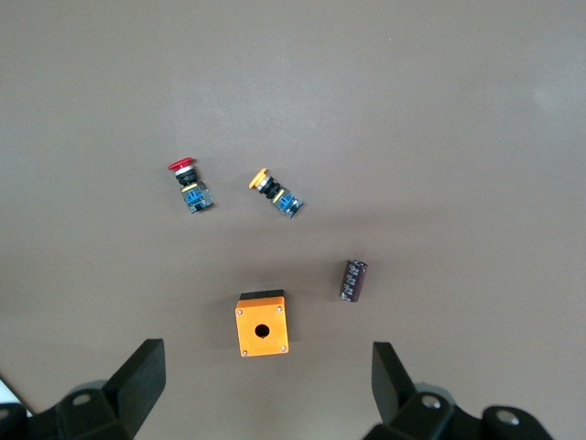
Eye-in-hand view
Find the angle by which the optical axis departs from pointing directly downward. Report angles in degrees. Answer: Approx. 9°.
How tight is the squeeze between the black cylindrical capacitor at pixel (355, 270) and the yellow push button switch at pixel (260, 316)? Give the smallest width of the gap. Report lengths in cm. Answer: Approx. 9.0 centimetres.
